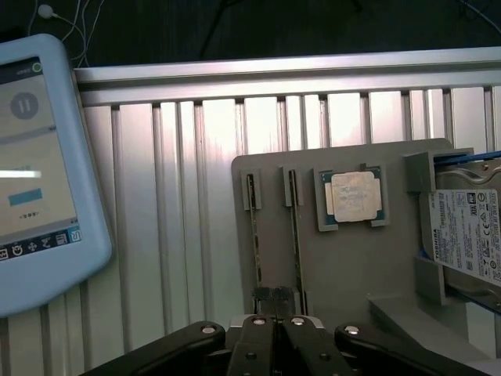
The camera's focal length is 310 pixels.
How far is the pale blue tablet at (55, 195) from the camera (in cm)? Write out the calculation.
Real span ~ 22.1 cm
Edges: (55, 38), (55, 295)
Apparent span = 295 - 38 = 257 px
Depth = focal length * real span / apparent span = 310 * 22.1 / 257 = 26.7 cm
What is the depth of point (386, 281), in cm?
28.5
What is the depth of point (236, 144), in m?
0.29
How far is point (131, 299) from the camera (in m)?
0.29
